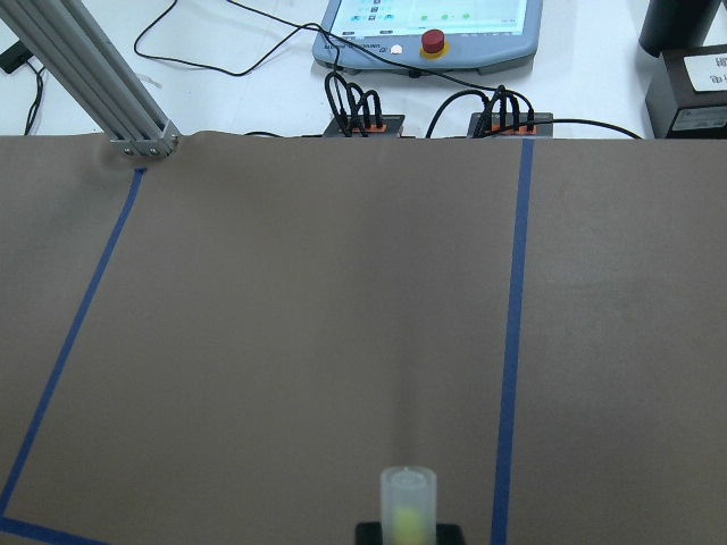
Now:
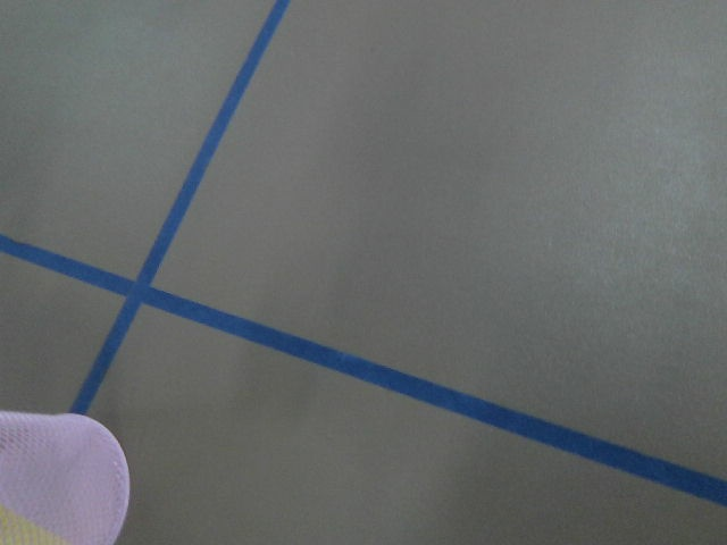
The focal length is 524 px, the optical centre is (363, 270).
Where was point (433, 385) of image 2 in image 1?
out of view
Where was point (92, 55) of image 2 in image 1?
out of view
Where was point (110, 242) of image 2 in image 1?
out of view
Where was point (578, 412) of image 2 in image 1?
out of view
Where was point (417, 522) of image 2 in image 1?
out of view
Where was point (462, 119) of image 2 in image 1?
[202, 366]
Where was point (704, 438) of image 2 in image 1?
out of view
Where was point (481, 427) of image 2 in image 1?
out of view
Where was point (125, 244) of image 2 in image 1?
out of view
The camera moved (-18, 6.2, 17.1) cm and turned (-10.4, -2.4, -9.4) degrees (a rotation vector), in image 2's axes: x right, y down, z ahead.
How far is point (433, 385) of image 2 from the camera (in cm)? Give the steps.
Same point in image 1: out of view, so can't triangulate
Depth by eye ≈ 25.0 cm
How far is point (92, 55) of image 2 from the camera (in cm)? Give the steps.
Same point in image 1: out of view, so can't triangulate
Depth by eye ≈ 36.2 cm
